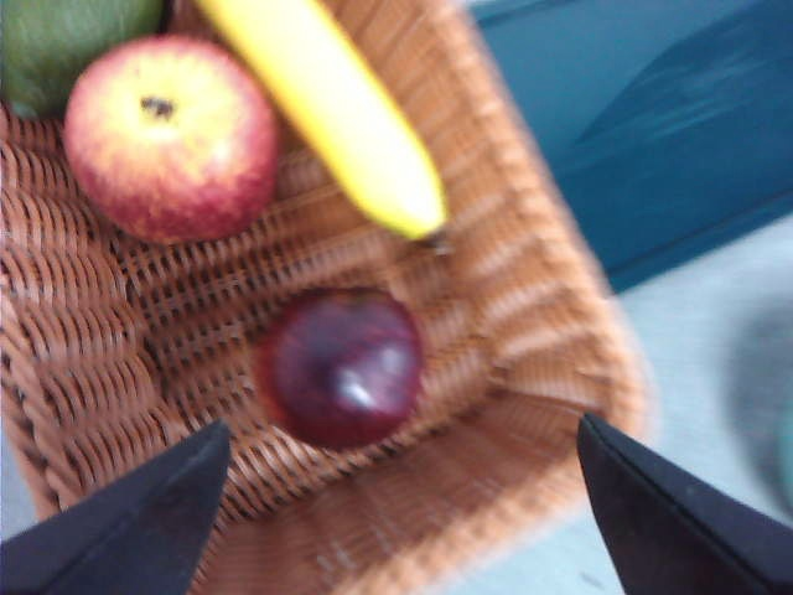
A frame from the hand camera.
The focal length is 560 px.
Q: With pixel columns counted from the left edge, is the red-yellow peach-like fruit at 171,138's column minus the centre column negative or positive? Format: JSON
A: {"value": "negative"}
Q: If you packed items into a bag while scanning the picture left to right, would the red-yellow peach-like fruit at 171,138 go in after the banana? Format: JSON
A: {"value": "no"}
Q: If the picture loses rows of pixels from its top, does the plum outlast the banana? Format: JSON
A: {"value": "yes"}
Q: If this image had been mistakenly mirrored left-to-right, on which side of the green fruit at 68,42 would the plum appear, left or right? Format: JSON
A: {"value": "left"}
